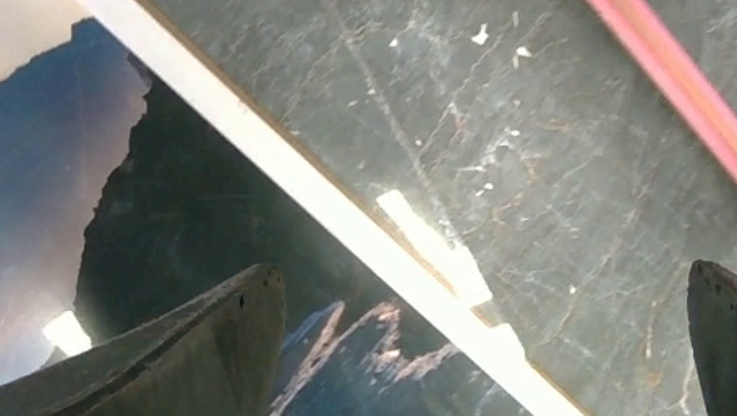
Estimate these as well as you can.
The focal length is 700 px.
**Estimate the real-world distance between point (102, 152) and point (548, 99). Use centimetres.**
around 20.9 cm

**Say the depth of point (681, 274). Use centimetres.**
around 38.6 cm

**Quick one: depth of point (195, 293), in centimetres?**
around 30.9 cm

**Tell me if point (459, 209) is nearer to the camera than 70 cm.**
yes

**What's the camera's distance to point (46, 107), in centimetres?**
around 29.1 cm

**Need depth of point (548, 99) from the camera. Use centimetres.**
around 35.8 cm

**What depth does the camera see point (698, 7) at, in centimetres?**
around 38.6 cm

